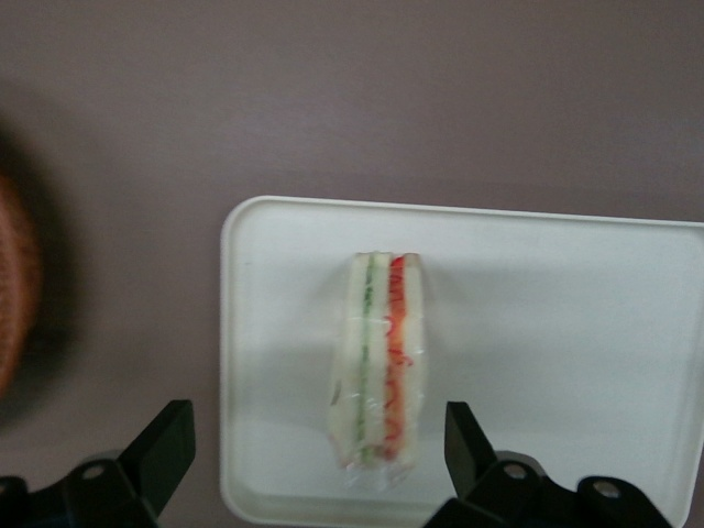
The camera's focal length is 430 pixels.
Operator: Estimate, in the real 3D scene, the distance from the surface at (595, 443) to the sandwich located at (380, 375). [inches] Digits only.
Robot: 8.5
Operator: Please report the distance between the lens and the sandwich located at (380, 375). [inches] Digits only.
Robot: 10.1
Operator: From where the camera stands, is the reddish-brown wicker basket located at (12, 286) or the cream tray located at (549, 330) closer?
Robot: reddish-brown wicker basket
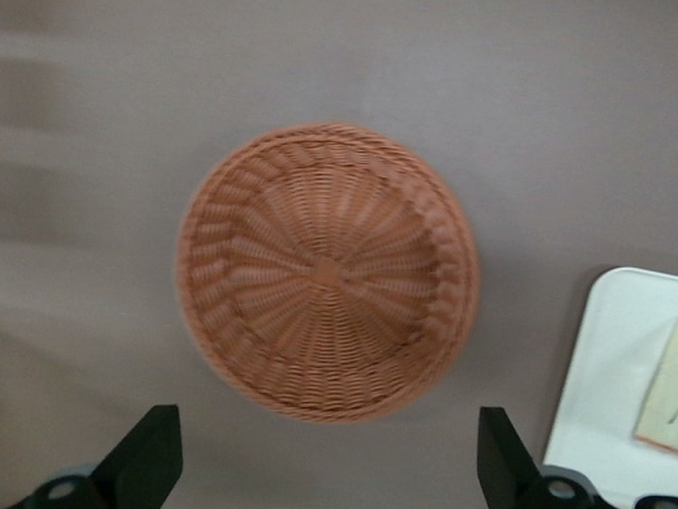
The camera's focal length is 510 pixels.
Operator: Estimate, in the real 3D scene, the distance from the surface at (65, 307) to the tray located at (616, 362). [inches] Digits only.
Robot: 24.0
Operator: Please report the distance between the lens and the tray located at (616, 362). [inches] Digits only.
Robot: 19.9
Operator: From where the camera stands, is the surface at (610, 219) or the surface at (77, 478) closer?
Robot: surface at (77, 478)
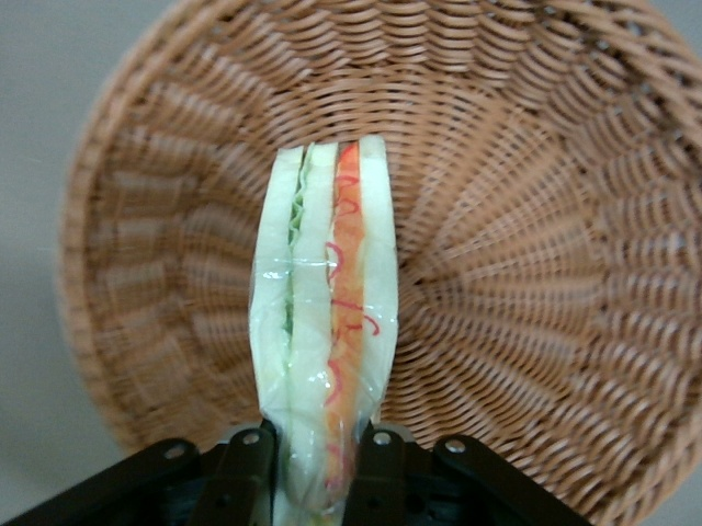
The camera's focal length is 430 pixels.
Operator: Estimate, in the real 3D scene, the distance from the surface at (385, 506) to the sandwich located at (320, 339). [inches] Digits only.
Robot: 2.2
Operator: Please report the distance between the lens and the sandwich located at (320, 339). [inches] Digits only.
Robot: 5.2
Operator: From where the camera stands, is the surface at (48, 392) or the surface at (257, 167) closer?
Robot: surface at (257, 167)
